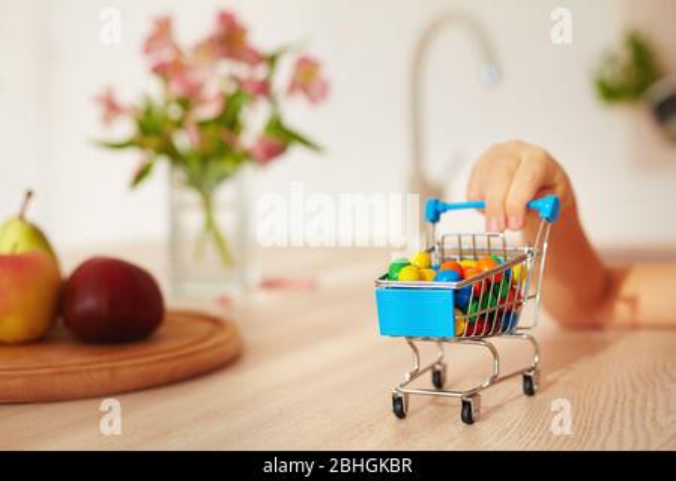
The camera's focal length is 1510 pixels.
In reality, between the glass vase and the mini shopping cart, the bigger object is the mini shopping cart.
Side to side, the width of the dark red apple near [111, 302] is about 7.6 centimetres.
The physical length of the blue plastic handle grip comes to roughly 9.1 centimetres.
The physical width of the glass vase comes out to 7.9 centimetres.
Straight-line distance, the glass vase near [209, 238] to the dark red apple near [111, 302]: 39.2 centimetres.
